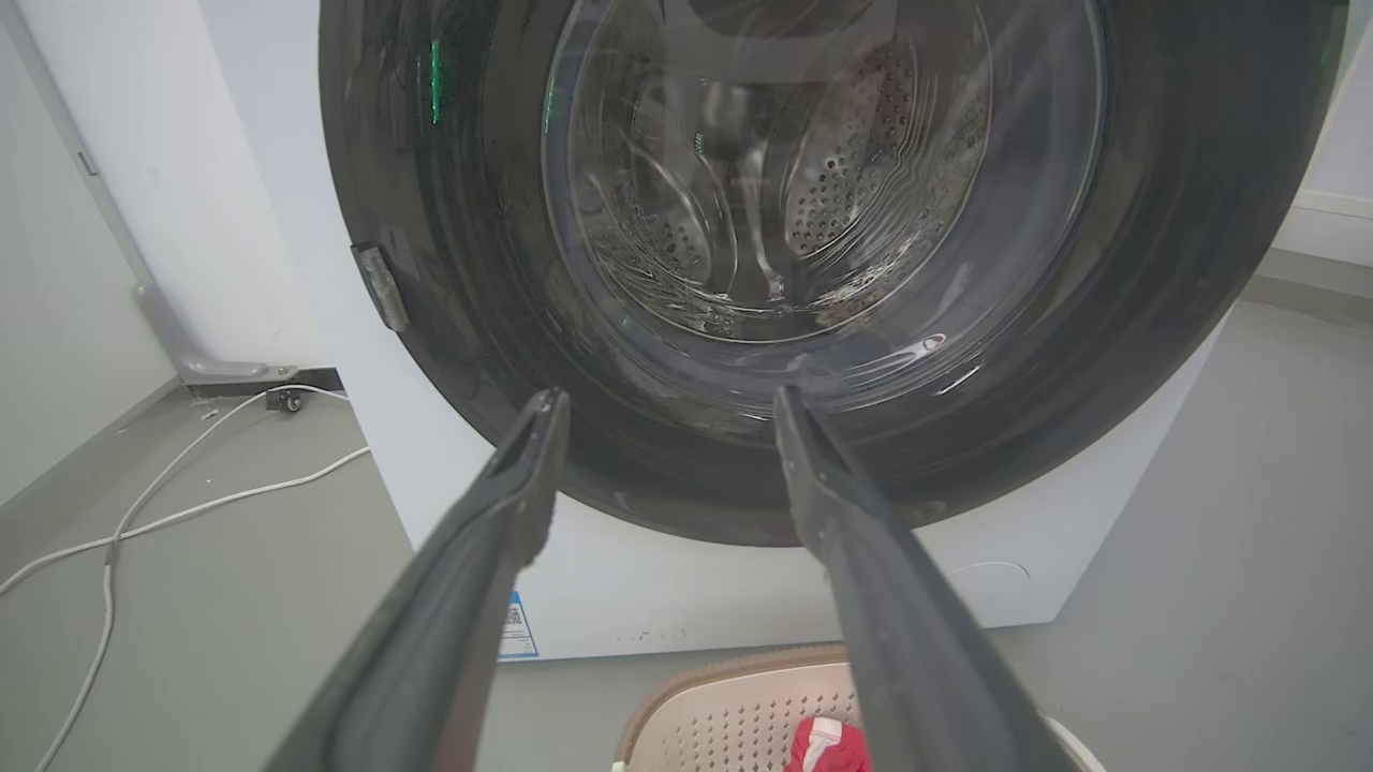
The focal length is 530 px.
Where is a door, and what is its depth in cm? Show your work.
Pixel: (1159, 269)
Opposite edges: (359, 273), (1252, 273)
Span in the image = 1252 - 359 = 893 px
Physical span ≈ 48.6 cm
Depth = focal length * physical span / span in the image = 530 * 48.6 / 893 = 28.8 cm
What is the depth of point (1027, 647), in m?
0.549
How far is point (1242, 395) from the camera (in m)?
0.894
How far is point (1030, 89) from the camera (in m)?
0.293
